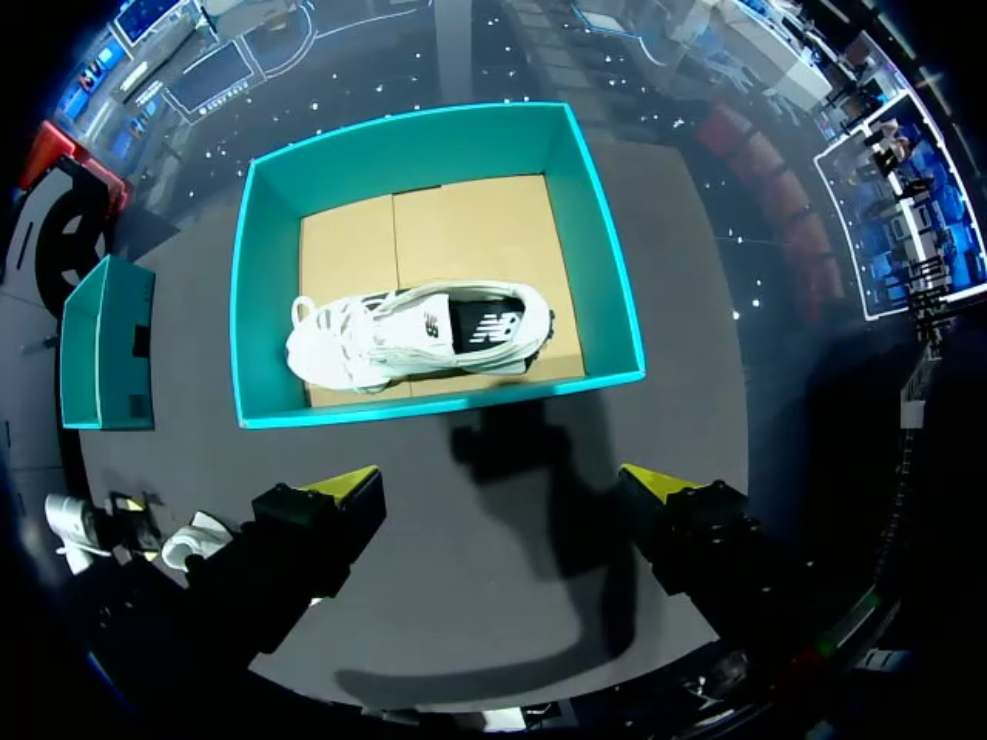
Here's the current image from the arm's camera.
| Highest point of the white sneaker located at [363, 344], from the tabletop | 4.9in |
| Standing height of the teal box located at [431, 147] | 5.3in |
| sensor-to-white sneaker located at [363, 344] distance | 11.1in |
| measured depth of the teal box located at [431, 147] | 12.6in |
